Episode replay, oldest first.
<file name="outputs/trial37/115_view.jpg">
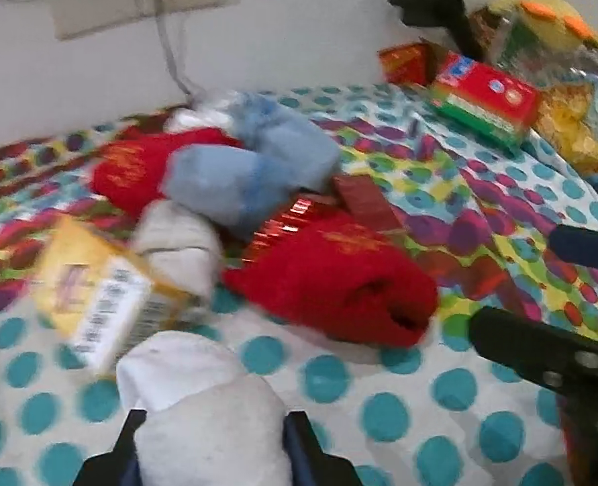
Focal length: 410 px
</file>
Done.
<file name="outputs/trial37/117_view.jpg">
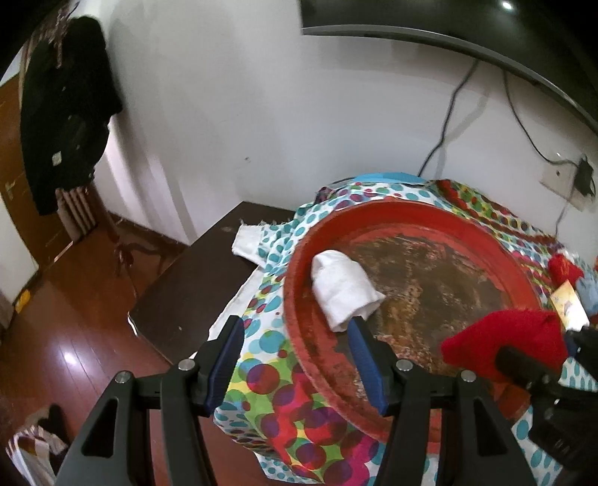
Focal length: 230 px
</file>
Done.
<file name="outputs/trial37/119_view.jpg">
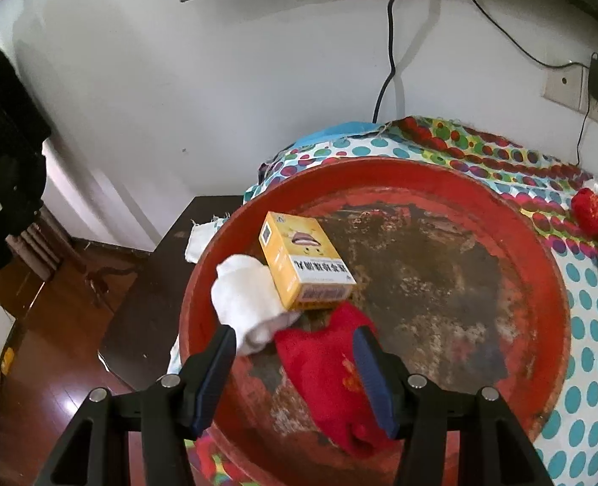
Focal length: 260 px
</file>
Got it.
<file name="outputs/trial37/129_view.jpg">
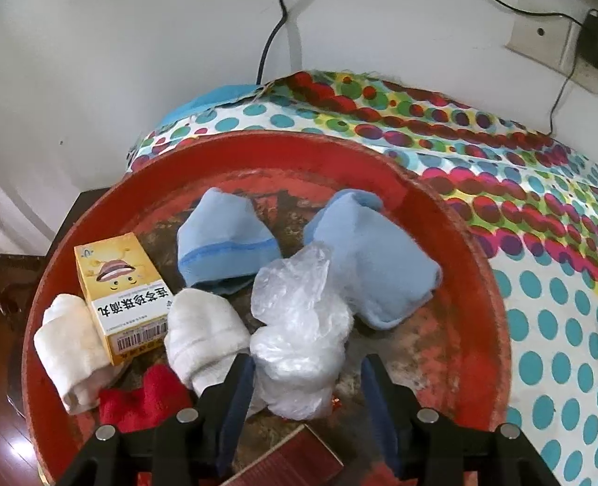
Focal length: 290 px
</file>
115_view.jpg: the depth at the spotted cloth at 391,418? Around 0.172 m
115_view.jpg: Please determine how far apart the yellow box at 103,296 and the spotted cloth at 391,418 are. Around 0.142 m
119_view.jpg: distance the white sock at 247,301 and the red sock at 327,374 Around 0.079 m
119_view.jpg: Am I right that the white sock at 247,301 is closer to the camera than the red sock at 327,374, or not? No
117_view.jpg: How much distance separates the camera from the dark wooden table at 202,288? Around 0.455 m
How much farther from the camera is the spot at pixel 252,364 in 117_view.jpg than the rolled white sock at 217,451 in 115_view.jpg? 0.105 m
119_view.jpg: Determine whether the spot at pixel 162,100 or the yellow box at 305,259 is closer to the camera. The yellow box at 305,259
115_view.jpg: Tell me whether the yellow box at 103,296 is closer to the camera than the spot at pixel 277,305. Yes
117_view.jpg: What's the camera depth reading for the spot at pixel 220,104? Around 0.512 m
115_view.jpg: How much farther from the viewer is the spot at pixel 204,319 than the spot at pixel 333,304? Around 0.035 m
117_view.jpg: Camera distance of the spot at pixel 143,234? Around 1.374 m
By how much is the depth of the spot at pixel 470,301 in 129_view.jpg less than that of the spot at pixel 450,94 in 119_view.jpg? 0.156 m
